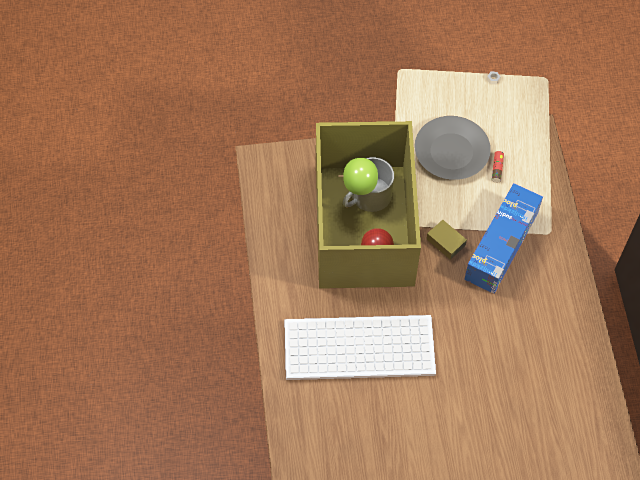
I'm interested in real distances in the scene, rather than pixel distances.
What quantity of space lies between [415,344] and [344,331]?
14.7cm

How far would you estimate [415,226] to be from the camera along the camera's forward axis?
253.5 centimetres

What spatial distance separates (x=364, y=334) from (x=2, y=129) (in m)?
1.739

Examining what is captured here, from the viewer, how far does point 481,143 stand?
2.816 meters

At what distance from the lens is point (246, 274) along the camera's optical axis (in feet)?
11.939

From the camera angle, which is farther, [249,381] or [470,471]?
[249,381]

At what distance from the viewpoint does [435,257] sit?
106.18 inches

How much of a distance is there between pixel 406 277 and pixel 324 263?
0.600 feet

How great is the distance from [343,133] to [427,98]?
0.305 meters

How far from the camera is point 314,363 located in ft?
8.405

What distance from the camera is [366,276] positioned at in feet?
8.578

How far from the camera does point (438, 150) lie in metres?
2.818

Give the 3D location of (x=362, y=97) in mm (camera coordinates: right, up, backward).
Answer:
(131, 440, -3935)

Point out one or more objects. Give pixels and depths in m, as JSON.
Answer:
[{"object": "block", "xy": [446, 239], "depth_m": 2.685}, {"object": "battery", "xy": [497, 166], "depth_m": 2.779}]

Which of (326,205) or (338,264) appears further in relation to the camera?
(326,205)

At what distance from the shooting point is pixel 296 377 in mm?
2550

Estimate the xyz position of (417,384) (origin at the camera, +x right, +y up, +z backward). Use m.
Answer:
(0.196, -0.290, -2.559)

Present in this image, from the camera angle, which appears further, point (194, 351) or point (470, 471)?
point (194, 351)
